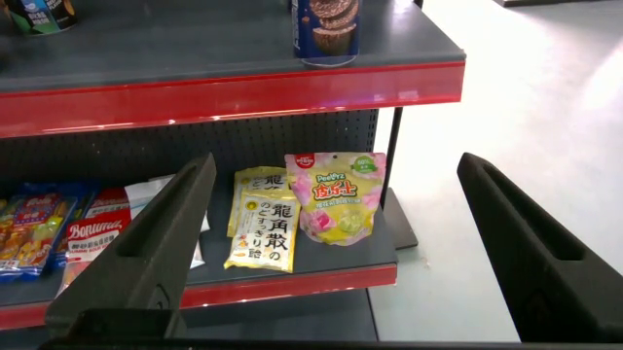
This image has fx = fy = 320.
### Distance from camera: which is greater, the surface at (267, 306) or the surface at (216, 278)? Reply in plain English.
The farther one is the surface at (267, 306).

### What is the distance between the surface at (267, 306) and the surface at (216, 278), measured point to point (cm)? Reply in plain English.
roughly 41.0 cm

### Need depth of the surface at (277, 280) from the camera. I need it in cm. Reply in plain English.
Roughly 62.3 cm from the viewpoint.

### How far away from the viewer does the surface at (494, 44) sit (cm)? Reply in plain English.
Approximately 234.8 cm.

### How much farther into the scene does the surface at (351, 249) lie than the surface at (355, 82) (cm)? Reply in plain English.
Depth difference is 35.2 cm.

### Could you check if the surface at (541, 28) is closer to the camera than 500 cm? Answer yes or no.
Yes

